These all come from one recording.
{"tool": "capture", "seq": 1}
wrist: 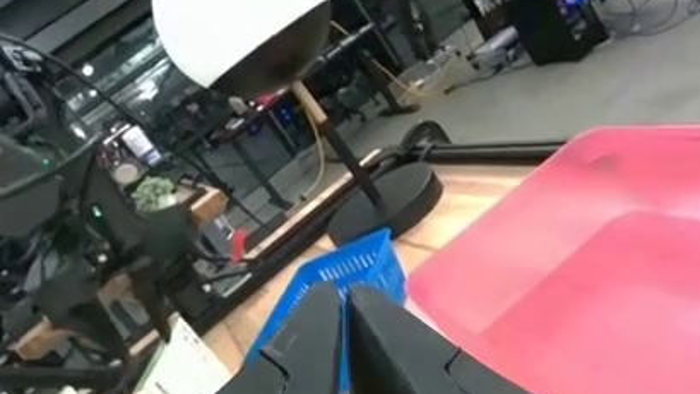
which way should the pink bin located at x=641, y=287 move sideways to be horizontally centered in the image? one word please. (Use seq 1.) Left
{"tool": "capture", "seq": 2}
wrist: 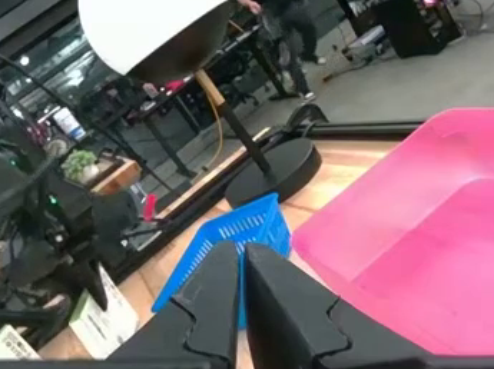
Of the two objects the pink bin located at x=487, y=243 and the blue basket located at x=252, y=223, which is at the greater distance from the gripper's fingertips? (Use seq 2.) The blue basket
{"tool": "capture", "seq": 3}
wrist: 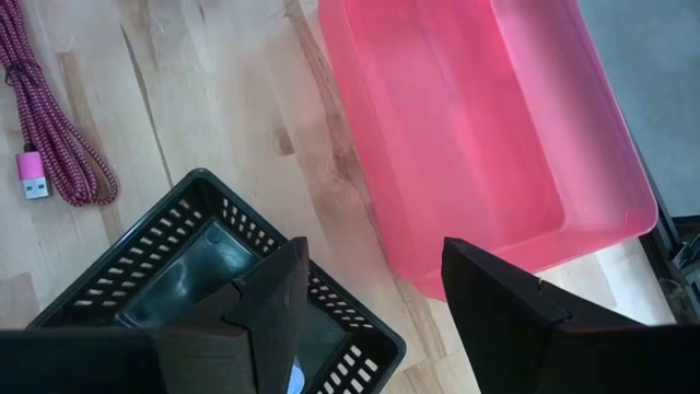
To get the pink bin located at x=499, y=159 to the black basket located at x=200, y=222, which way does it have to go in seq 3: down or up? Down
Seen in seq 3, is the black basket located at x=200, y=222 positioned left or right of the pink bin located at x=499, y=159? Left
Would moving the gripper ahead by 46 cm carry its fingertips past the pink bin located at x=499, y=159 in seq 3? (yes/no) Yes
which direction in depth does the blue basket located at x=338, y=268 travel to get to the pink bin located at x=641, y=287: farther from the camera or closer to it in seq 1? Closer
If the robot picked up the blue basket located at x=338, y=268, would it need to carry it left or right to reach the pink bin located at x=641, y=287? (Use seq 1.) Right
